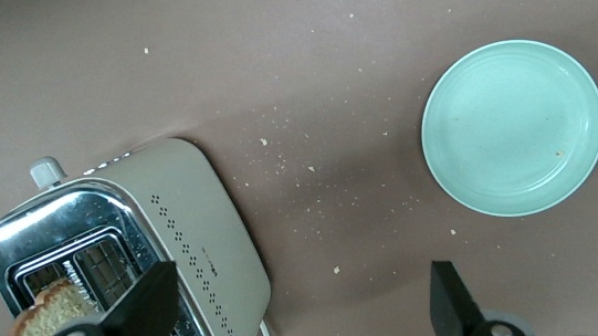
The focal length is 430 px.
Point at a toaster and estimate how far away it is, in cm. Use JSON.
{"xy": [154, 205], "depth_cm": 37.1}
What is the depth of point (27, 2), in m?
0.51
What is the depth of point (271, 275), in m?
0.54
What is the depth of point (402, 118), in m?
0.50
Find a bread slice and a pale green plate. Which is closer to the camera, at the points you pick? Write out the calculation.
Bread slice: at (60, 302), depth ≈ 35.7 cm
Pale green plate: at (514, 114), depth ≈ 48.3 cm
Comparison: 35.7 < 48.3
Closer: bread slice
